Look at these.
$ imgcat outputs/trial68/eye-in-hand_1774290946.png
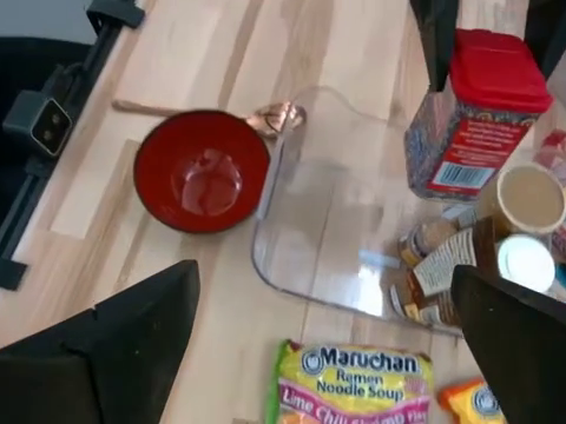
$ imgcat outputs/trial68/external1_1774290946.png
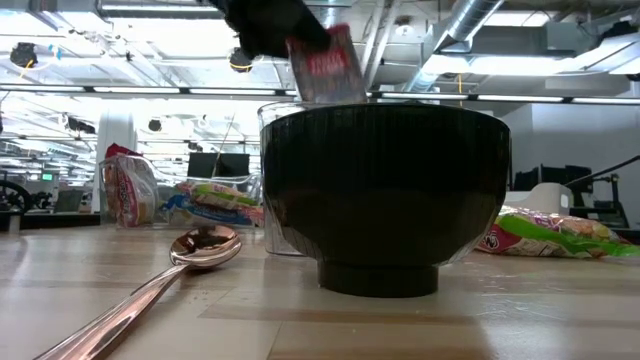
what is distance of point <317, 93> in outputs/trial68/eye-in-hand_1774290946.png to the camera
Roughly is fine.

439 millimeters

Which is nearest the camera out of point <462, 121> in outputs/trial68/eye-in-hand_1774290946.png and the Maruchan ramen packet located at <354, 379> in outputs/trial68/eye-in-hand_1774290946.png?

point <462, 121> in outputs/trial68/eye-in-hand_1774290946.png

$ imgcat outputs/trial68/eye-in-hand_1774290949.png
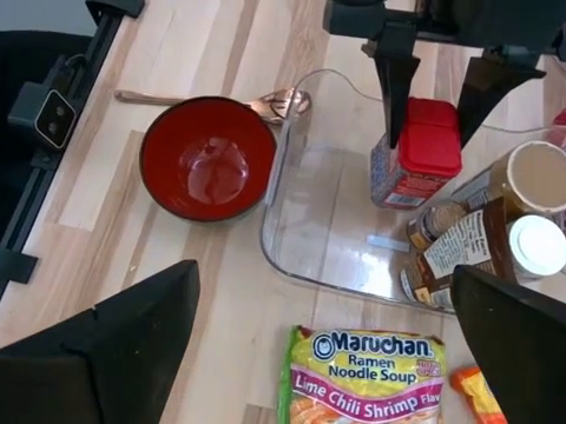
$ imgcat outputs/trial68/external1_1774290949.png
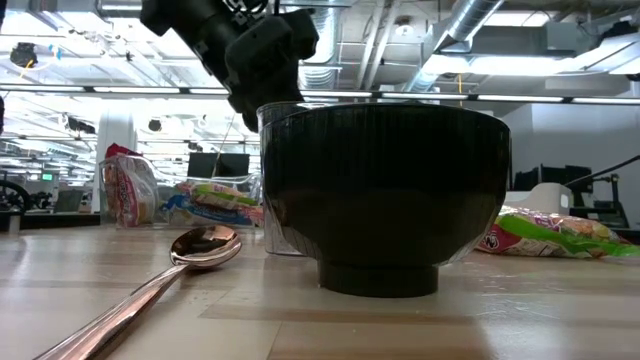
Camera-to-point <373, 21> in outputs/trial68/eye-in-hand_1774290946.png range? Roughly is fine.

480 millimeters

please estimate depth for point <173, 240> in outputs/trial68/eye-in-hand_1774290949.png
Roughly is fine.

368 millimeters

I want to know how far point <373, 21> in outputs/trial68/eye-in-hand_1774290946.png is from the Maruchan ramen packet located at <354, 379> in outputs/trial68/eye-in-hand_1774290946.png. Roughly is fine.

419 millimeters

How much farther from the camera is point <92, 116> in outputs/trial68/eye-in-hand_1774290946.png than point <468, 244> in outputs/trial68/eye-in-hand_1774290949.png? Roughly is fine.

116 millimeters

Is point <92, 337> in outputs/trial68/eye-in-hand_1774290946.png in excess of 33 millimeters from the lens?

yes

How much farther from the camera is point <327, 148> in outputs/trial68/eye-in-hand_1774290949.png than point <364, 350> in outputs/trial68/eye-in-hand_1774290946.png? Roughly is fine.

86 millimeters

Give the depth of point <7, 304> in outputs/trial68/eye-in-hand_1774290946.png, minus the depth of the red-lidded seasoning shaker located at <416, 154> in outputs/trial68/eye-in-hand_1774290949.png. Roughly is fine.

62 millimeters

